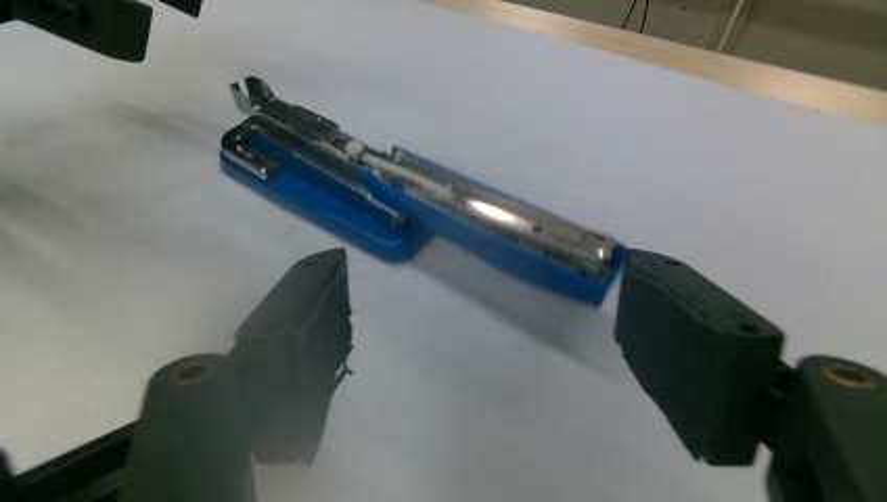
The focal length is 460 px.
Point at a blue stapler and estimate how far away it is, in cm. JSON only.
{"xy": [385, 197], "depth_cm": 19.8}
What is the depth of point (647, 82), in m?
0.309
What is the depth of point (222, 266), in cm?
20.3
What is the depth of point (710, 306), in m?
0.073
